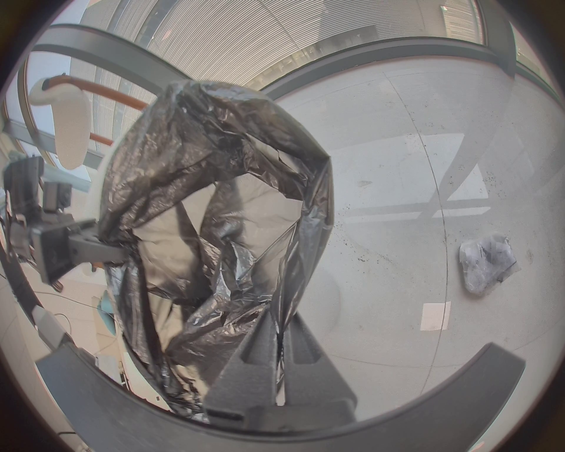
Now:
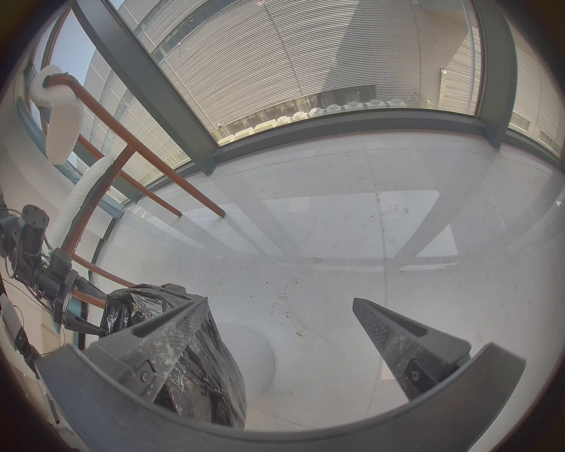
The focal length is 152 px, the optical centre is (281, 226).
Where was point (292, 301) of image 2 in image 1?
[349, 225]
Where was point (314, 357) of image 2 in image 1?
[382, 279]
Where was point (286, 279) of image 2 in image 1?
[338, 205]
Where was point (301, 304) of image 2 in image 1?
[359, 226]
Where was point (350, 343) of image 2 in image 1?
[416, 257]
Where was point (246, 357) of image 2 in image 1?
[309, 295]
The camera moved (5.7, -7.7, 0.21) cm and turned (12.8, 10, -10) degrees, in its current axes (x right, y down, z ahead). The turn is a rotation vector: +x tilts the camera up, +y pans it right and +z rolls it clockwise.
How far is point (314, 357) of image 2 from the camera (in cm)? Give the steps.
Same point in image 1: (382, 279)
Lens distortion: too large to triangulate
Estimated depth ~ 24.1 cm
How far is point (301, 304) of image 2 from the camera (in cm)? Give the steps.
Same point in image 1: (359, 226)
Lens distortion: too large to triangulate
Estimated depth ~ 30.4 cm
